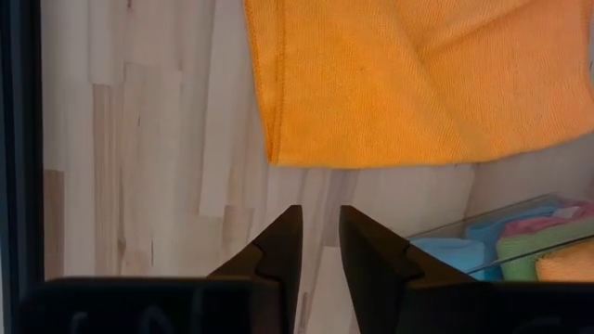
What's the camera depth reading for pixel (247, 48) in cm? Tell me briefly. 24.8cm from the camera.
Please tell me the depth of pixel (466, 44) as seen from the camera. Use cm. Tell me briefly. Close to 25.9cm.
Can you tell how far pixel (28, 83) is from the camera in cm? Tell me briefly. About 22.9cm.
